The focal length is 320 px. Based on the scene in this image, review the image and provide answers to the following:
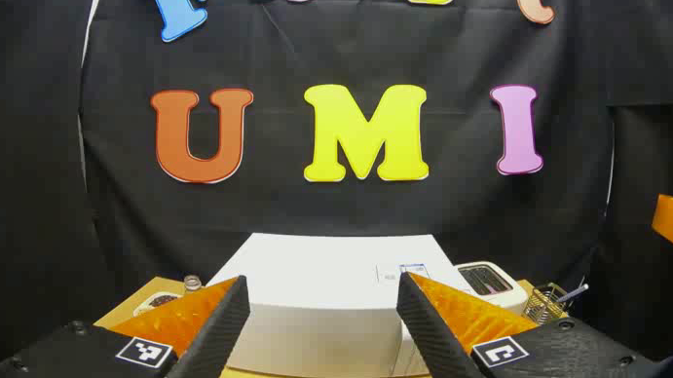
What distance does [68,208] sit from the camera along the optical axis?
696 millimetres

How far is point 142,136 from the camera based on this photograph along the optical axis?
76.8cm

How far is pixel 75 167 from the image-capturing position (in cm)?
70.9

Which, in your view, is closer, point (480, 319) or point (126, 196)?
point (480, 319)

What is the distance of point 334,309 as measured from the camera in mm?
403

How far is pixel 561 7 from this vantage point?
26.95 inches

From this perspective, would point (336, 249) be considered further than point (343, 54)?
No

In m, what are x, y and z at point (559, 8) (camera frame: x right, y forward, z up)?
(0.787, 0.688, 0.661)

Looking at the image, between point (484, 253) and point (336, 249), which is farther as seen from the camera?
point (484, 253)

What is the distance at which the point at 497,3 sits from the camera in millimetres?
743

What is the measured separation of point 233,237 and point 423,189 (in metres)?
0.55

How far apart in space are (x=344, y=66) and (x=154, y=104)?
22.26 inches

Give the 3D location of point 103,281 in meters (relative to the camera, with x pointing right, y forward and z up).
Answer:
(-0.770, 0.795, -0.391)

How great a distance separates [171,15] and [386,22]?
66.0 centimetres

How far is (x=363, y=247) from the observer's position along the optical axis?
0.59m

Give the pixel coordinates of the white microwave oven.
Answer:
[323, 319]

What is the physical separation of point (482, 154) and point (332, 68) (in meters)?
0.51

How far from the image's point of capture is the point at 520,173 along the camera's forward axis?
0.82m
